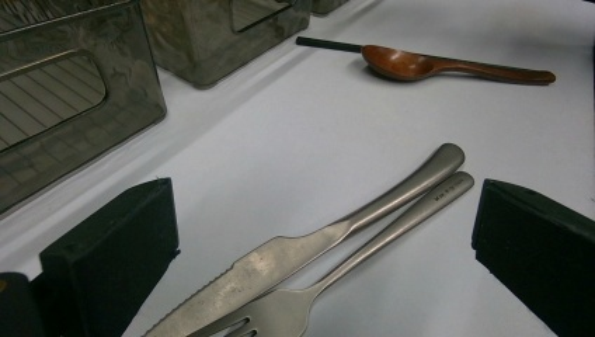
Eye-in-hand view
> As seen in the photo, which lies farther from the camera: pixel (358, 94) or pixel (2, 201)?
pixel (358, 94)
> farther from camera: pixel (417, 113) or the knife at (309, 246)?
pixel (417, 113)
> distance camera pixel (306, 49)
280 millimeters
> Compute the depth of pixel (211, 322) in camera coordinates.
129 millimeters
> Say the depth of pixel (59, 23).
135 millimeters
